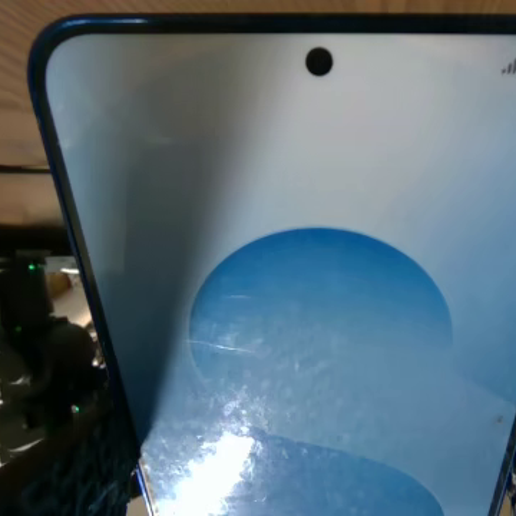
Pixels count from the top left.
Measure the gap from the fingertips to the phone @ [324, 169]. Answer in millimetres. 55 millimetres
